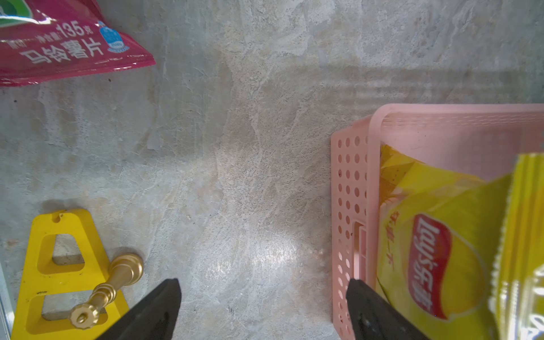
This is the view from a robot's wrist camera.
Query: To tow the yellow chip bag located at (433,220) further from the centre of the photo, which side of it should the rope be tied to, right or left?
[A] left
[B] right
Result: [B] right
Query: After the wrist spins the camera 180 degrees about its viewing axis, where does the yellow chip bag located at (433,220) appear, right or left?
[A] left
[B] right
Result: [A] left
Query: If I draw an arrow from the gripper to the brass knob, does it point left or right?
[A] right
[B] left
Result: [B] left
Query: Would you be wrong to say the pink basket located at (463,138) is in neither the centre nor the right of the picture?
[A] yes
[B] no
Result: [A] yes
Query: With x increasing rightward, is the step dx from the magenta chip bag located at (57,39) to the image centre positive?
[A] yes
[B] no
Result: [A] yes
